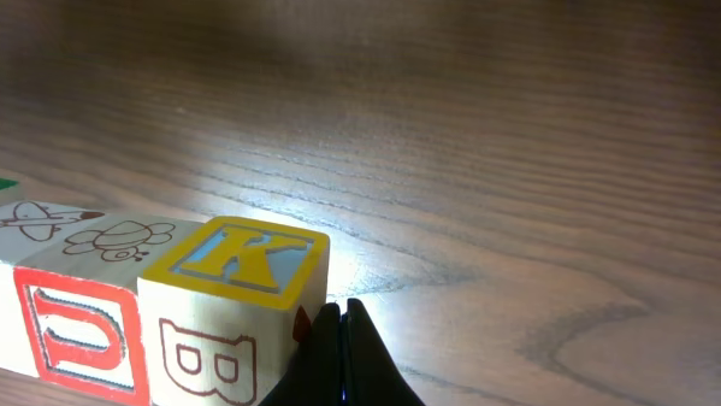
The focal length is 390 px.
1. What's the spacing between the jaw tips and the block at column 241, row 278? Round it.
3 cm.
